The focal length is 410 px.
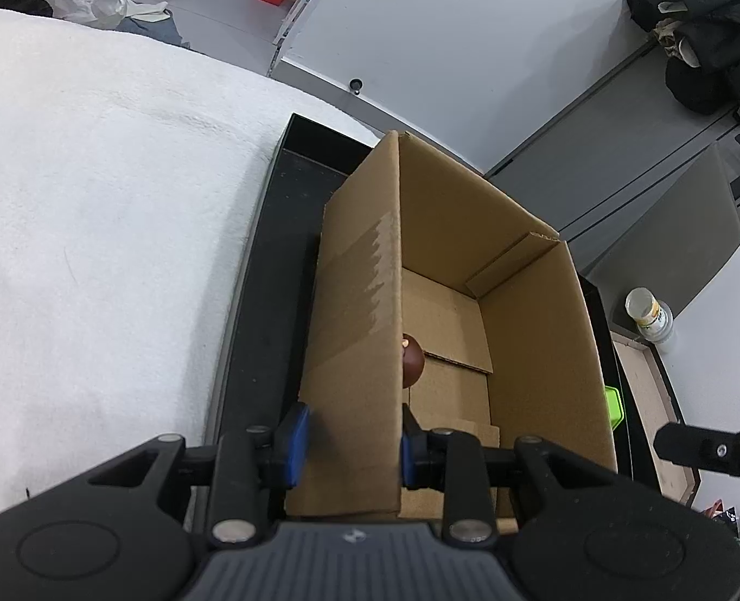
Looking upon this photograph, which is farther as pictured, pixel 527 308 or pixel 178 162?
pixel 527 308

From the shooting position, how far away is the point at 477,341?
12.00 inches

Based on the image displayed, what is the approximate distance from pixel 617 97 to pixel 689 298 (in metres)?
0.775

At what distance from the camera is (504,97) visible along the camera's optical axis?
1.270 m

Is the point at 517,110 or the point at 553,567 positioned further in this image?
the point at 517,110

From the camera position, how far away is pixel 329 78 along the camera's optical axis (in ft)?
3.998

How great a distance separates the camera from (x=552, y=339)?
0.258m

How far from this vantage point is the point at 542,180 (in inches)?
51.78

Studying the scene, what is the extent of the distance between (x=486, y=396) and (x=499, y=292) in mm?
83

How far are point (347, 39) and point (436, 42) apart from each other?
0.935ft

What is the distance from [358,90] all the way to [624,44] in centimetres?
98.7

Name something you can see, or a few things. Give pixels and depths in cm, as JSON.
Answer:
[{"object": "cardboard box", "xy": [357, 302], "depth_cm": 16.5}]

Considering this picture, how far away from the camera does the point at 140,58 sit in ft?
0.840

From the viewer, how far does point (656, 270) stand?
0.654 meters

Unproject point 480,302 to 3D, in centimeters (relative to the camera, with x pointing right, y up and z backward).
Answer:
(9.2, -0.1, -32.6)

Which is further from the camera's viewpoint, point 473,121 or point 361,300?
point 473,121

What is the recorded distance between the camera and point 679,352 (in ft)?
2.506

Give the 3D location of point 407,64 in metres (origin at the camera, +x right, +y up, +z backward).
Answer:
(0.129, 0.786, -1.181)
